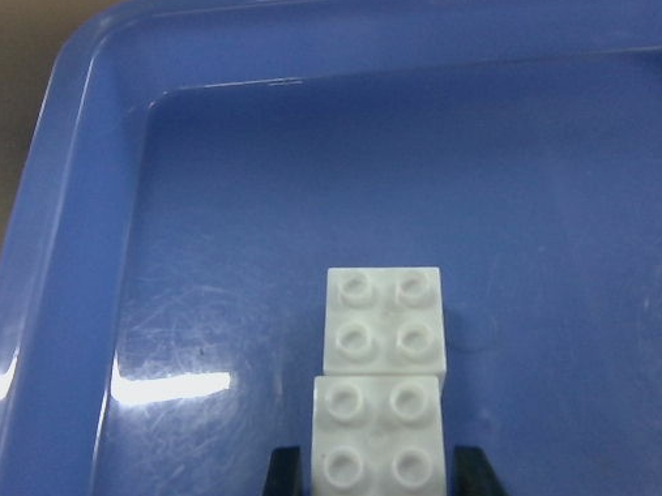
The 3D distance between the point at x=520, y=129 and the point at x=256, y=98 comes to 10.2 cm.
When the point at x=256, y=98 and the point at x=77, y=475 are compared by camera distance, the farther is the point at x=256, y=98.
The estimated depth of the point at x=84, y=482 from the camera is 16.5 cm.
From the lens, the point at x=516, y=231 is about 20.1 cm away.
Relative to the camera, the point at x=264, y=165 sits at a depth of 22.5 cm.
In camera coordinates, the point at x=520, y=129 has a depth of 22.5 cm.
